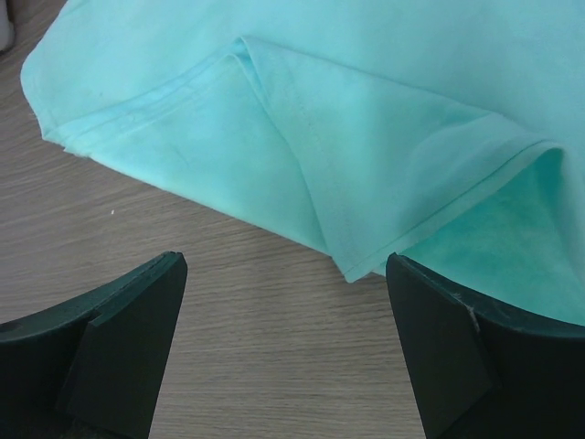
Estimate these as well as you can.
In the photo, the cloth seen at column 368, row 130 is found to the right of the gripper.
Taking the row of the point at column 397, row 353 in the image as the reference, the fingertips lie above it.
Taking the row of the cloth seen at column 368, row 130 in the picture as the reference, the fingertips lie below it.
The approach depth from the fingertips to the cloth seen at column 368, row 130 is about 8.4 centimetres.
